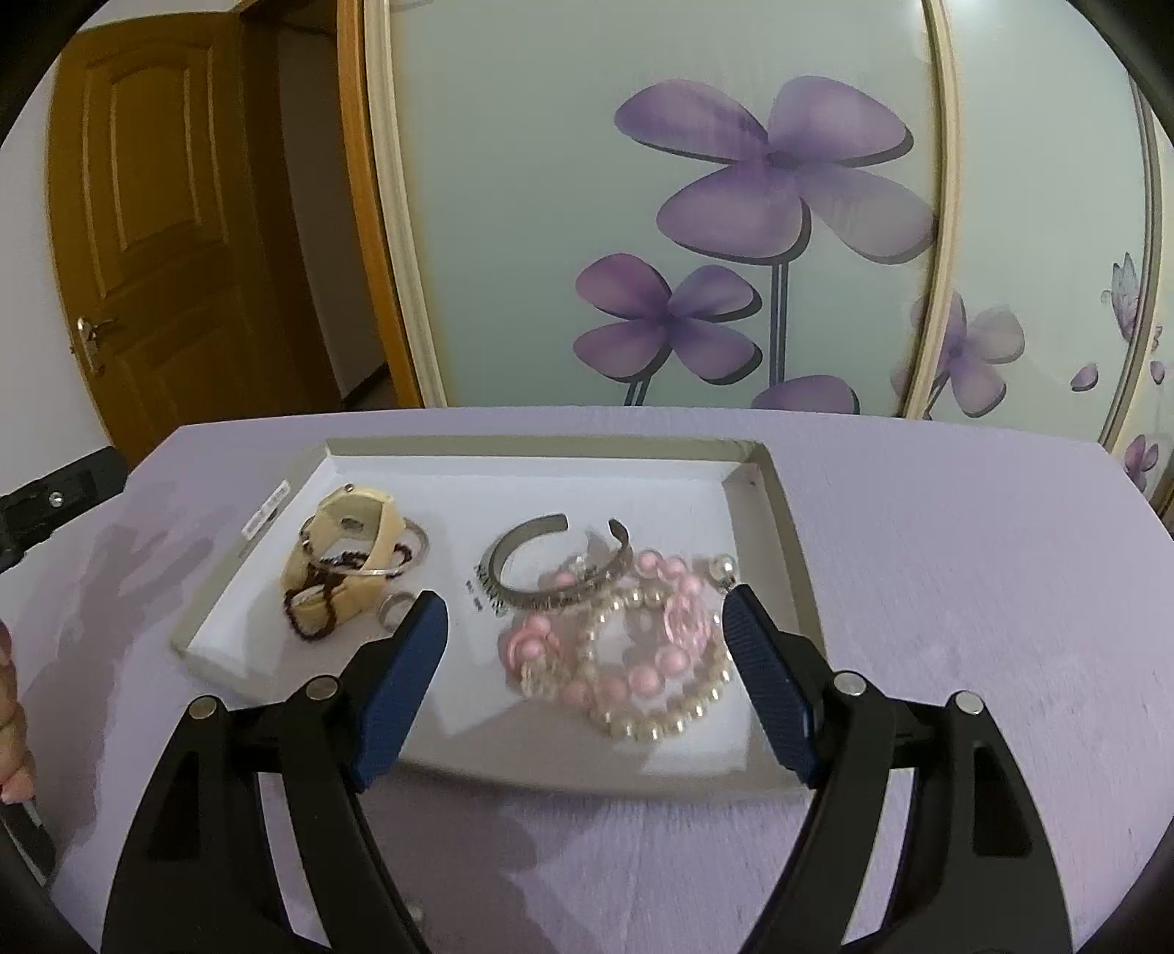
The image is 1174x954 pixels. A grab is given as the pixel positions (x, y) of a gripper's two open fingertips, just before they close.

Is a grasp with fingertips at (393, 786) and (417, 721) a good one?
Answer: No

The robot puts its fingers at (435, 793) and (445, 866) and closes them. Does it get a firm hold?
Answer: No

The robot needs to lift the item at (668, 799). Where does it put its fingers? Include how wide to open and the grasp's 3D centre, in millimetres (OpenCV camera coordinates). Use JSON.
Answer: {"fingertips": [[603, 832], [610, 765]], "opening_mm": 26, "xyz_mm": [7, 108, 124]}

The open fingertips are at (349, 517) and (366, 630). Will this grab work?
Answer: Yes

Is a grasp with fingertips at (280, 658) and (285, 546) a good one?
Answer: No

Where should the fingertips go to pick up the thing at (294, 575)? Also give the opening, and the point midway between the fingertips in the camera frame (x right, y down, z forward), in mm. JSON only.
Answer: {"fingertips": [[280, 607], [401, 511]], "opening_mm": 89, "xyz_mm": [-131, 44, 215]}

